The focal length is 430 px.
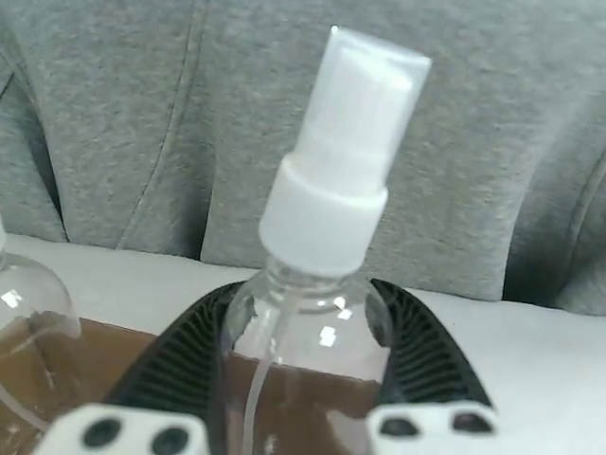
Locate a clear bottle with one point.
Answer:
(304, 332)

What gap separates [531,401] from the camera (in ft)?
0.717

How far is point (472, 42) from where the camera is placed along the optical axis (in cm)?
18.0

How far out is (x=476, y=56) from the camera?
18.2 centimetres

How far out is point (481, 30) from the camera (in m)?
0.177

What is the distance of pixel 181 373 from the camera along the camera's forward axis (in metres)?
0.090
